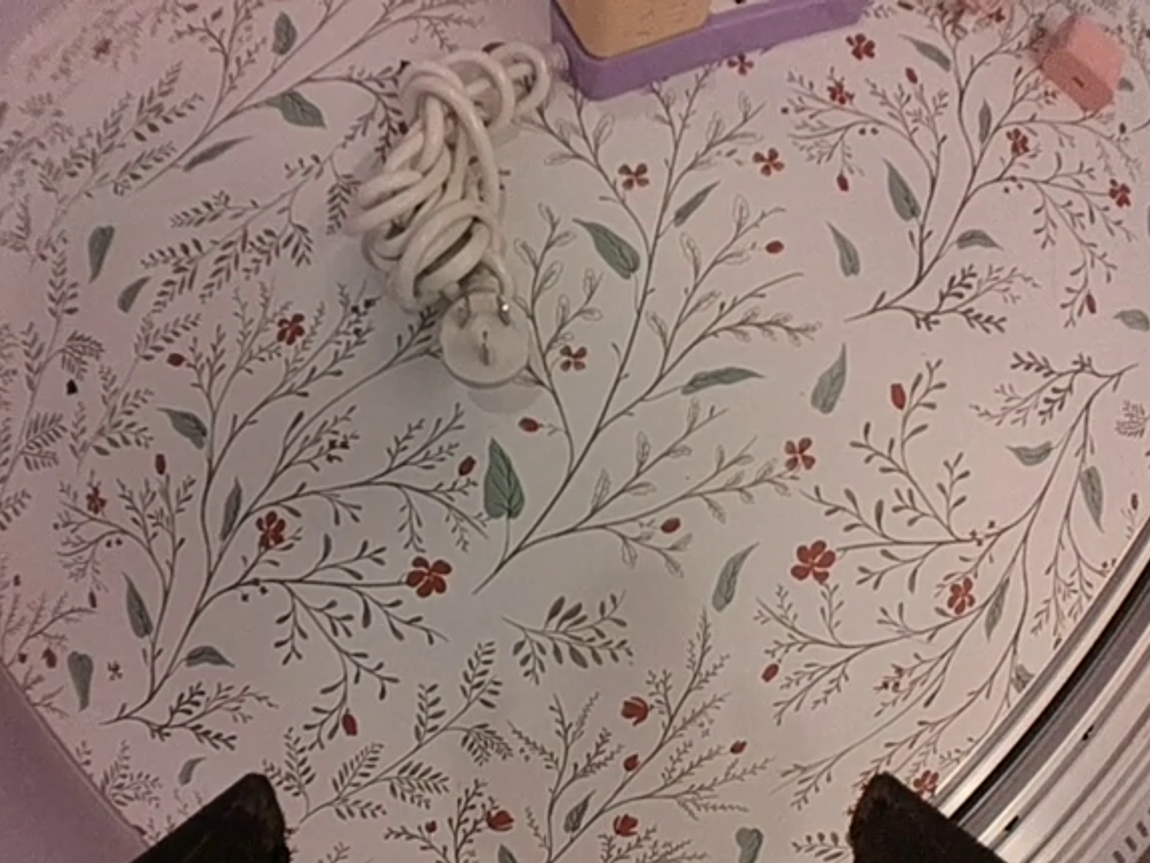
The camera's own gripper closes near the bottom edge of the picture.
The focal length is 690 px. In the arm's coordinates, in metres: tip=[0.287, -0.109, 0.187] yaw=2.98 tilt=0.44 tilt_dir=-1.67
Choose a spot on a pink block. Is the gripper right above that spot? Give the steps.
Pink block: at (1078, 57)
Going straight down, the gripper lands at: (581, 601)
Error right in the image: about 0.266 m
Error up in the image: about 0.275 m
Image right, in the arm's axes = (cos(yaw), sin(yaw)) = (cos(2.98), sin(2.98)) = (-0.987, 0.161)
Image up, in the arm's axes = (-sin(yaw), cos(yaw)) = (-0.161, -0.987)
Move = error right * image right + error up * image up = 0.266 * (-0.987, 0.161) + 0.275 * (-0.161, -0.987) = (-0.307, -0.229) m
New position = tip + move = (0.287, -0.109) + (-0.307, -0.229) = (-0.020, -0.338) m
Distance to move = sqrt((-0.307)^2 + (-0.229)^2) = 0.383 m
Lined up (within 0.02 m)? 0.383 >= 0.02, so no
